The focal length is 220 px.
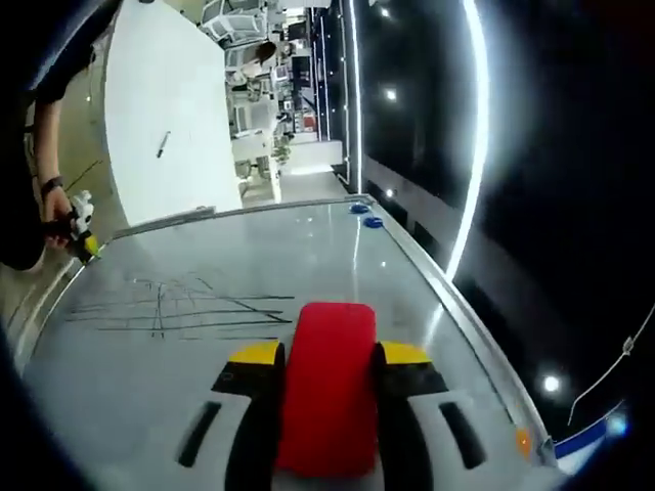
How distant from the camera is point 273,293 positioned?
17.9cm

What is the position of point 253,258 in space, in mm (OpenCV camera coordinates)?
(-82, 11, 225)

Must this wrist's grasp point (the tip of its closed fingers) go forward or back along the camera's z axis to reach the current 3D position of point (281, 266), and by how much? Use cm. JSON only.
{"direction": "forward", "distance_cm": 8.3}

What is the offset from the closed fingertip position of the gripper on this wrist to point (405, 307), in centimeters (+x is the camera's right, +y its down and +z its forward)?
(4.9, -0.9, 3.0)

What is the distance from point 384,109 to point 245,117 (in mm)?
2148

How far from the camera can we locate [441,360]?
113 millimetres

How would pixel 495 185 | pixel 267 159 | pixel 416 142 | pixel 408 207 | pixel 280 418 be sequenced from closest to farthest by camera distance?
pixel 280 418 → pixel 495 185 → pixel 416 142 → pixel 408 207 → pixel 267 159

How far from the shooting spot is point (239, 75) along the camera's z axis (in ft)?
6.131

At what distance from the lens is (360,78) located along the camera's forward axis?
126.71 inches

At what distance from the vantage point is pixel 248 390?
65mm

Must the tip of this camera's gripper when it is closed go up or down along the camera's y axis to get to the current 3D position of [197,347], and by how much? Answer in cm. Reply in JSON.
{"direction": "down", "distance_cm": 1.9}

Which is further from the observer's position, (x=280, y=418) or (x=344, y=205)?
(x=344, y=205)

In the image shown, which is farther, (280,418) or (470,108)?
(470,108)

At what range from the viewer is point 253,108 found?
2455 mm

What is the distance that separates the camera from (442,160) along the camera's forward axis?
6.485ft

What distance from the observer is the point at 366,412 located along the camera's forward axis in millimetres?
72

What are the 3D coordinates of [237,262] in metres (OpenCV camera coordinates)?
(-0.098, 0.015, 0.219)

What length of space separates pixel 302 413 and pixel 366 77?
174.74 inches

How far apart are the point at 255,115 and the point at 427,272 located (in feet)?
10.594

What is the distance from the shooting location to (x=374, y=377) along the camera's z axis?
87mm

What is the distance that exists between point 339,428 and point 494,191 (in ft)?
6.234

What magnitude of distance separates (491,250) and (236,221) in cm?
188.7

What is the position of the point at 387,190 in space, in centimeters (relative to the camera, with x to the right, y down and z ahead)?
(97.7, -96.1, 340.7)

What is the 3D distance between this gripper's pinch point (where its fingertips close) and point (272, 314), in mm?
63

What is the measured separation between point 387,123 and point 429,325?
138.47 inches

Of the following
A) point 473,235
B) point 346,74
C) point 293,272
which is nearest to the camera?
point 293,272

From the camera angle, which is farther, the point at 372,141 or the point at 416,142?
the point at 372,141
